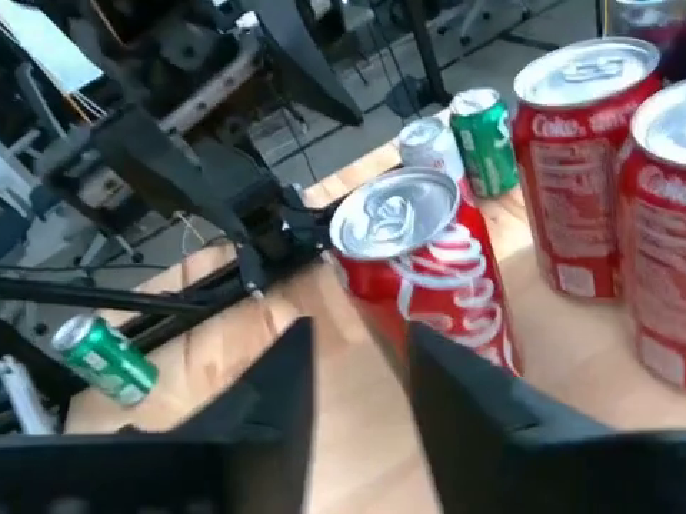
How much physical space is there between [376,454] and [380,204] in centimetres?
14.1

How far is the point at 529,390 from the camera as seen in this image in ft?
0.234

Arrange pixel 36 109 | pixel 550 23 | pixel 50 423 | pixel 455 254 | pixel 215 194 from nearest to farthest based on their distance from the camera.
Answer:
1. pixel 455 254
2. pixel 215 194
3. pixel 50 423
4. pixel 36 109
5. pixel 550 23

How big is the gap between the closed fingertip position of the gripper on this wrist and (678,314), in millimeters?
138

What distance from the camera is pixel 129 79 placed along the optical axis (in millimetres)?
225

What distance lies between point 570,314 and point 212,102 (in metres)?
0.227

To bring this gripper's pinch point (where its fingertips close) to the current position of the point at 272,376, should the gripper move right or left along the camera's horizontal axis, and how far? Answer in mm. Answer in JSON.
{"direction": "left", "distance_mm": 18}

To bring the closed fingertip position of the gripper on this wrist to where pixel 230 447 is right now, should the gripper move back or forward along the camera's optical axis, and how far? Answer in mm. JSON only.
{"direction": "back", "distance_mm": 72}

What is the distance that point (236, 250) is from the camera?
704 mm

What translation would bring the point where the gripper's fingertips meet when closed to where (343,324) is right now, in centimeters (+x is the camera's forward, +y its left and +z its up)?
(42.5, 0.7, -6.0)

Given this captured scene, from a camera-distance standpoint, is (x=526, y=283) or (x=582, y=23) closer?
(x=526, y=283)

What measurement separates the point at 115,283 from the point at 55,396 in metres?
2.185

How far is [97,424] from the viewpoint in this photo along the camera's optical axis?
57.7 centimetres

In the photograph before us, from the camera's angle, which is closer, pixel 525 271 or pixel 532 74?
pixel 532 74

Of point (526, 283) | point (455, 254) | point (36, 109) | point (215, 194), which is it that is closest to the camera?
point (455, 254)

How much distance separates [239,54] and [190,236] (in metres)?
2.583

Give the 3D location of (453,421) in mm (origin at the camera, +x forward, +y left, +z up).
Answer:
(77, -18, -27)

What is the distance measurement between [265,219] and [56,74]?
2667 millimetres

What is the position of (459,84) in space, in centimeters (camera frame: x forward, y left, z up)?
(271.5, -67.6, 100.5)

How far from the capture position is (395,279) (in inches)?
6.55

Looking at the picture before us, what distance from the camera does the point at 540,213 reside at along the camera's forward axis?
23.5 cm

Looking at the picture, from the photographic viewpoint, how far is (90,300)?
22.85 inches

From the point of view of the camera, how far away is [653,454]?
38 mm

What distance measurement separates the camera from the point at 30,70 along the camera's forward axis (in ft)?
8.036

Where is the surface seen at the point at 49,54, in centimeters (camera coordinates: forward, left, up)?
(253.0, 165.9, 114.1)

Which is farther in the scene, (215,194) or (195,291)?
(195,291)

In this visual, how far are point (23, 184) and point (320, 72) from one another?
3.276 meters
